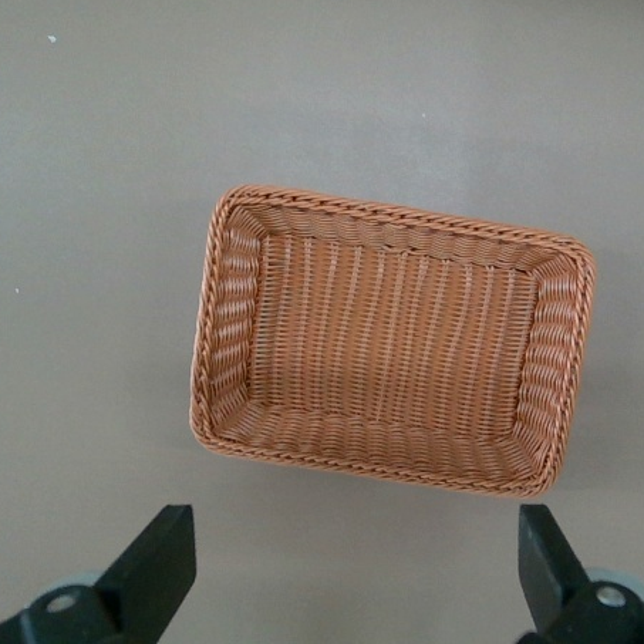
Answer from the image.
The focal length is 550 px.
the brown basket at [383, 341] broader than 800 millimetres Nope
What is the depth value of the brown basket at [383, 341]? 561 millimetres
